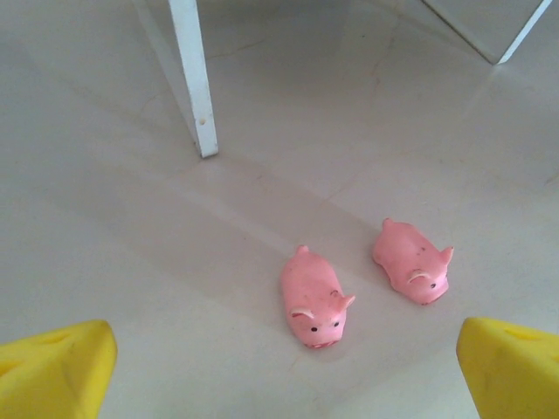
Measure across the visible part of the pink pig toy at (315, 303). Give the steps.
True span ≈ 4.5 cm
Opposite edges: (286, 264), (341, 337)
Span in pixels = √((341 − 286)² + (337 − 264)²) = 91 px
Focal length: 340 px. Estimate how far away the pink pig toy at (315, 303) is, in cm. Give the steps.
Distance = focal length × true span / span in pixels = 340 × 4.5 / 91 = 16.8 cm
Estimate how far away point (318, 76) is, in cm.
28.7
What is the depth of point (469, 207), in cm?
23.2
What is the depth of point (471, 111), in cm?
28.1
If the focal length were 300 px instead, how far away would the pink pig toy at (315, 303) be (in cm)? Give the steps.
Distance = focal length × true span / span in pixels = 300 × 4.5 / 91 = 14.8 cm
